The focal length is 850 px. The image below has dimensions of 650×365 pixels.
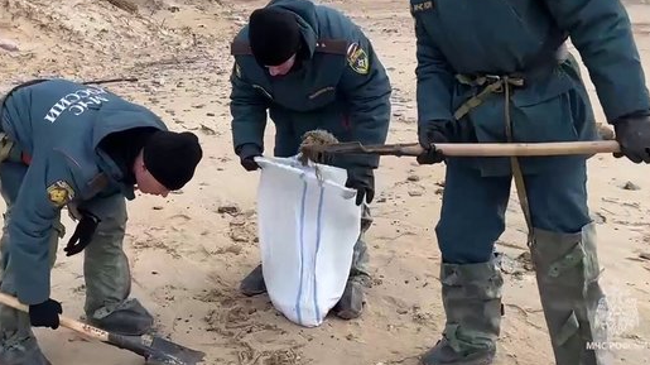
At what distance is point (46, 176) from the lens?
273 cm

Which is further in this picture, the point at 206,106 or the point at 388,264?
the point at 206,106

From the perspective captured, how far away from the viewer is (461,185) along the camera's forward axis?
115 inches

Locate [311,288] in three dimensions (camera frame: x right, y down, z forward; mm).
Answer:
(-58, 444, 3560)

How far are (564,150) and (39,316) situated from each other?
70.6 inches

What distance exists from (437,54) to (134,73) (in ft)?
25.8

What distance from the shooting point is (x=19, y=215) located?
2.74 m

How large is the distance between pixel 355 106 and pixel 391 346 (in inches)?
39.3

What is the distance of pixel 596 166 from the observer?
5.96 meters

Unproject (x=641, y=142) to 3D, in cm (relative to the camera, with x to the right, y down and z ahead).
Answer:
(90, -11, 241)

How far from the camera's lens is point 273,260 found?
365 centimetres

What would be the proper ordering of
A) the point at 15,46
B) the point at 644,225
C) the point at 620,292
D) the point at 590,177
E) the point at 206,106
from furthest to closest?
the point at 15,46, the point at 206,106, the point at 590,177, the point at 644,225, the point at 620,292

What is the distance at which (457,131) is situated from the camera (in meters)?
2.88

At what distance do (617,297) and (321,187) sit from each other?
141 centimetres

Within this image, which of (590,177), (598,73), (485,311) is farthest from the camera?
(590,177)

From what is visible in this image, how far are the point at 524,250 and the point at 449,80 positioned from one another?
1671mm

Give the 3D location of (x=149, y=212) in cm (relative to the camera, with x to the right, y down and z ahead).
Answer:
(-99, 17, 479)

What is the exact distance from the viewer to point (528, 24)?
256cm

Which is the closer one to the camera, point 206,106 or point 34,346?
point 34,346

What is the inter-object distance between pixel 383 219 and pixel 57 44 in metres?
8.06

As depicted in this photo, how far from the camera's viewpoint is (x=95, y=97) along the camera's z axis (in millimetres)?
3003

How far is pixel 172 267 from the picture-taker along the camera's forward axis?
413cm
